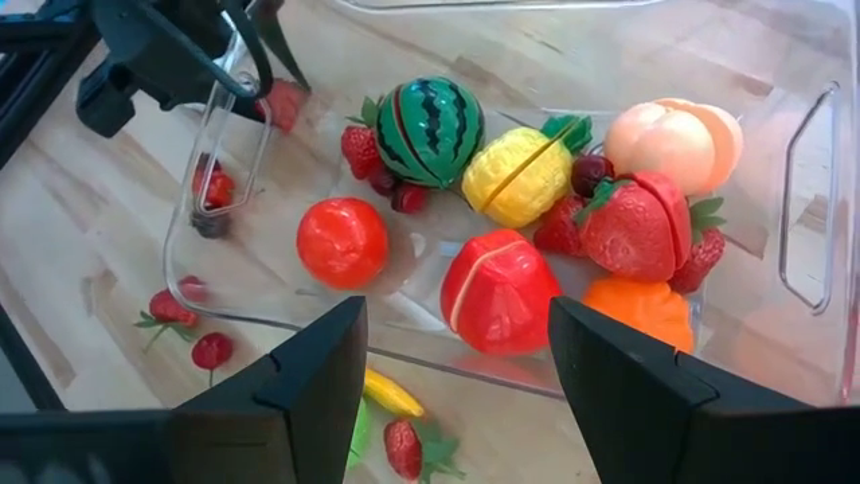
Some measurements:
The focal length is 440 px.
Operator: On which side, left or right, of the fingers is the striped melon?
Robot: The striped melon? left.
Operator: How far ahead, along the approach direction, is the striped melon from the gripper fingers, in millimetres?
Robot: Close to 146 mm.
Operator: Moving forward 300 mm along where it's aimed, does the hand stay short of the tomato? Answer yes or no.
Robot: No
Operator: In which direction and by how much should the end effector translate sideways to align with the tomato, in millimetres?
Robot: Estimate: 59 mm to the left.
